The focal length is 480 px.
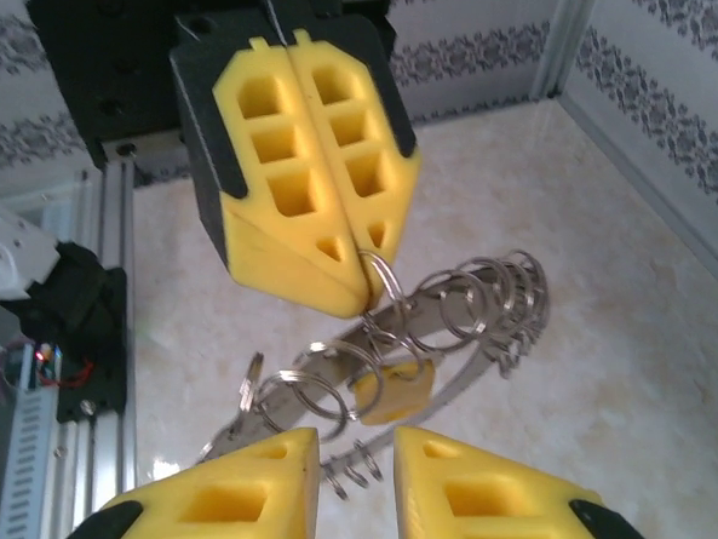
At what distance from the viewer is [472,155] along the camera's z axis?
738mm

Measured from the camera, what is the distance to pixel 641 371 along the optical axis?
521mm

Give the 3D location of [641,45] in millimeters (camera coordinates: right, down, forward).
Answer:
(400, -317, 671)

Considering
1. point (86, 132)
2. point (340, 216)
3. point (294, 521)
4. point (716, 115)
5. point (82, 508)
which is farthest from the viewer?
point (716, 115)

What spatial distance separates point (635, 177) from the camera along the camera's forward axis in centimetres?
70.2

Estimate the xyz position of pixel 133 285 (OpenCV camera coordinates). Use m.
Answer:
(-0.291, 0.020, 0.611)

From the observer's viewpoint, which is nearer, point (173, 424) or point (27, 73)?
point (173, 424)

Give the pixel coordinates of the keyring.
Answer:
(476, 308)

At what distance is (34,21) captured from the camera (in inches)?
4.07

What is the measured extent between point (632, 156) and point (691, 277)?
0.735ft

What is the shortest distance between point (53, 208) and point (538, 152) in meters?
0.736

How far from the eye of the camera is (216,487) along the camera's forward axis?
2.77 inches

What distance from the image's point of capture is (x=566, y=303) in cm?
57.5

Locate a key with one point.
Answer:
(391,393)

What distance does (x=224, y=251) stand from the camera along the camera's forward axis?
12.5 centimetres

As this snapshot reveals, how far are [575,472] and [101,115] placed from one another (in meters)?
0.498

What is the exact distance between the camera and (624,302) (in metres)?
0.574

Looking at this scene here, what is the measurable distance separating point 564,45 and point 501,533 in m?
0.902

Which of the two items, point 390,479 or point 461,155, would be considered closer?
point 390,479
